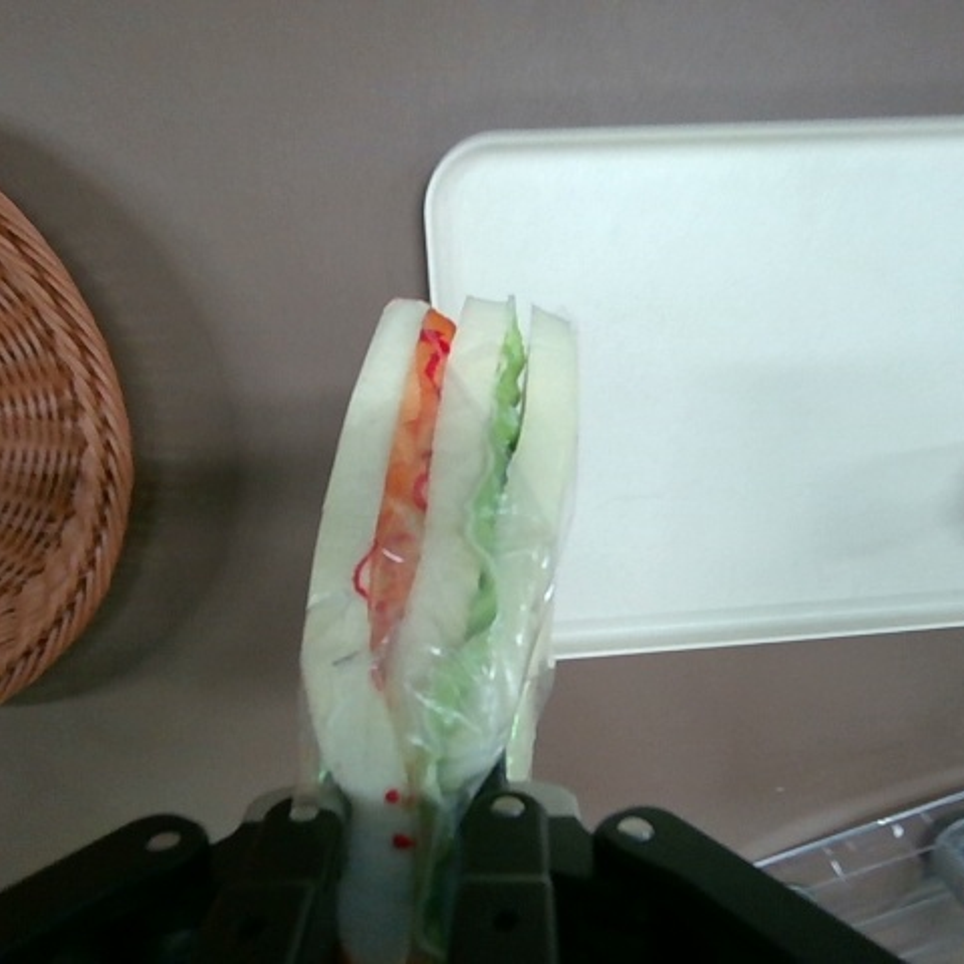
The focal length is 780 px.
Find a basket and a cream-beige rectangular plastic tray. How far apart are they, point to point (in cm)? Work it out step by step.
Basket: pixel (1, 442), depth ≈ 36.9 cm
Cream-beige rectangular plastic tray: pixel (818, 310), depth ≈ 39.4 cm
Difference in the image plane ≈ 40.5 cm
Depth difference = 39.4 − 36.9 = 2.5 cm
Straight-line distance = √(difference in the image plane² + depth difference²) = √(40.5² + 2.5²) = 40.6 cm
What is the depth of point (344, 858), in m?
0.122
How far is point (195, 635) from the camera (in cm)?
41.8
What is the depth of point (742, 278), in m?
0.387
